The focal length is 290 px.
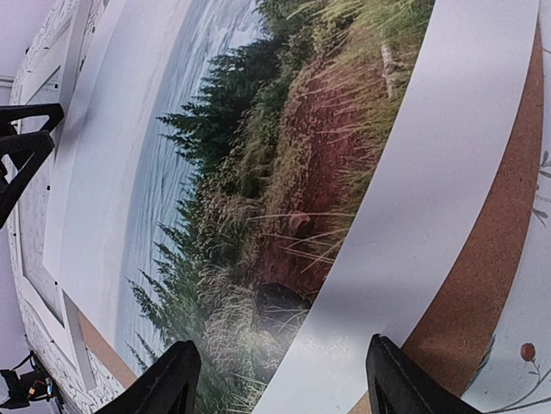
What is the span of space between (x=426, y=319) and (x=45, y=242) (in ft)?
1.231

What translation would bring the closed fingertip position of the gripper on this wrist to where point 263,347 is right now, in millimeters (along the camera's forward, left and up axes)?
(28, 7, -11)

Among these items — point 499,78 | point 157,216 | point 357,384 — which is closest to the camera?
point 499,78

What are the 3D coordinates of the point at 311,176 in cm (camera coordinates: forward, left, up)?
(10.5, -1.2, 1.0)

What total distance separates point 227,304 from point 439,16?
0.146 metres

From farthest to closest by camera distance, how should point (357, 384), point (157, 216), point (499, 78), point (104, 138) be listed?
1. point (104, 138)
2. point (157, 216)
3. point (357, 384)
4. point (499, 78)

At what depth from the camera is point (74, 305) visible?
0.821 ft

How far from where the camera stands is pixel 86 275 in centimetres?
21.9

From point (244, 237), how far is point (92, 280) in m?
0.178

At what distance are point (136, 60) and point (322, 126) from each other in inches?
5.60

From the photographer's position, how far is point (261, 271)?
0.118 metres

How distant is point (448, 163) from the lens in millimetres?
81

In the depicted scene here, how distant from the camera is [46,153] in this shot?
16.1 centimetres

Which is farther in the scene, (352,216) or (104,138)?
(104,138)

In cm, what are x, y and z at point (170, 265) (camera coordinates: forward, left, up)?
(15.0, 5.8, -3.2)

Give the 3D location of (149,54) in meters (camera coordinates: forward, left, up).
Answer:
(0.155, 0.080, 0.093)

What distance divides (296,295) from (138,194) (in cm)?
11.3

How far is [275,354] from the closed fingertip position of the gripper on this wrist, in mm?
28

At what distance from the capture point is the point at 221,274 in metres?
0.130

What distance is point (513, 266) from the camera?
70mm

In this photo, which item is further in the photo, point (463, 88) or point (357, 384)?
point (357, 384)

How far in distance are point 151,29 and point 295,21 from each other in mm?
110

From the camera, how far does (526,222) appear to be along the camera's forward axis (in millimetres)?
68

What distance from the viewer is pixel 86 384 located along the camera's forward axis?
0.836 feet

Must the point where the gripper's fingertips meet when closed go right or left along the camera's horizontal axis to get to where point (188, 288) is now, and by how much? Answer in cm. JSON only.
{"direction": "left", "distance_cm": 4.7}

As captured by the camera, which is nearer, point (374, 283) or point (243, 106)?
point (374, 283)

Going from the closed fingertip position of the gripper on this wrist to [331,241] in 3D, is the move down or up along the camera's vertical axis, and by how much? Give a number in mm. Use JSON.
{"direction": "up", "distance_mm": 39}
